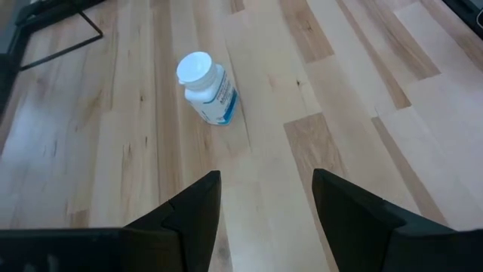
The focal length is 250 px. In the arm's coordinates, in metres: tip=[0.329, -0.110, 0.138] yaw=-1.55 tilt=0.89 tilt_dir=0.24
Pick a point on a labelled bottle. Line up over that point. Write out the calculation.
Labelled bottle: at (206, 86)
Spot straight below the gripper: (294, 230)
Error right in the image ≈ -0.069 m
Error up in the image ≈ 0.132 m
Image right, in the arm's axes = (cos(yaw), sin(yaw)) = (cos(-1.55), sin(-1.55)) = (0.021, -1.000)
Image up, in the arm's axes = (-sin(yaw), cos(yaw)) = (1.000, 0.021)
Move = error right × image right + error up × image up = -0.069 × (0.021, -1.000) + 0.132 × (1.000, 0.021) = (0.131, 0.072) m
Target = tip + move = (0.329, -0.110) + (0.131, 0.072) = (0.460, -0.038) m
Length of the move = √(0.131² + 0.072²) = 0.149 m
Lined up before moving (within 0.02 m)? 0.149 ≥ 0.02, so no
